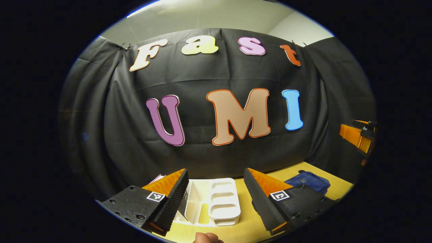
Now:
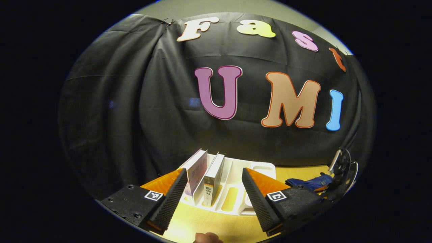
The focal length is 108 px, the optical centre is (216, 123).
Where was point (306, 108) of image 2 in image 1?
[257, 117]
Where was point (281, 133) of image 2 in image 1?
[238, 146]
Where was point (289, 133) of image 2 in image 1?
[246, 144]
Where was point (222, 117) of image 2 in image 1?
[176, 144]
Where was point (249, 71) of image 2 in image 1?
[191, 95]
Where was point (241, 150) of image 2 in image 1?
[204, 169]
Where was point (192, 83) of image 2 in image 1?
[146, 115]
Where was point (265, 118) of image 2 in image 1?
[215, 137]
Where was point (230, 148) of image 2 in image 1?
[193, 169]
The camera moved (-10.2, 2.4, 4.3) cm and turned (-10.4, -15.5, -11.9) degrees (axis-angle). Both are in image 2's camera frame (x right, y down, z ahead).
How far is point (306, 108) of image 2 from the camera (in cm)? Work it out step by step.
Same point in image 1: (257, 117)
Lens distortion: too large to triangulate
Estimated depth ≈ 40.9 cm
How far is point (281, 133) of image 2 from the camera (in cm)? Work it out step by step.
Same point in image 1: (238, 146)
Lens distortion: too large to triangulate
Estimated depth ≈ 49.6 cm
